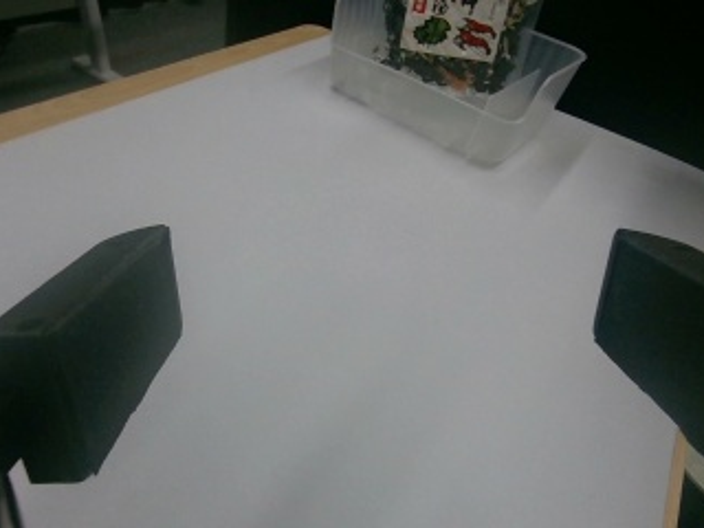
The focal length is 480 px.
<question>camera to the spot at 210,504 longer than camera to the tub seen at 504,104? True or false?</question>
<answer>false</answer>
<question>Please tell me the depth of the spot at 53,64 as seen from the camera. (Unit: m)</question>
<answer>1.780 m</answer>
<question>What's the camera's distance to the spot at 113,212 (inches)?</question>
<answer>13.3 in</answer>
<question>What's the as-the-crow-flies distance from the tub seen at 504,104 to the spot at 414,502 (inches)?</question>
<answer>15.0 in</answer>
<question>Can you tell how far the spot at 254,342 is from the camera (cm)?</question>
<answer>27.8 cm</answer>
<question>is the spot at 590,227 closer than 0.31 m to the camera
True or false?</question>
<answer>false</answer>
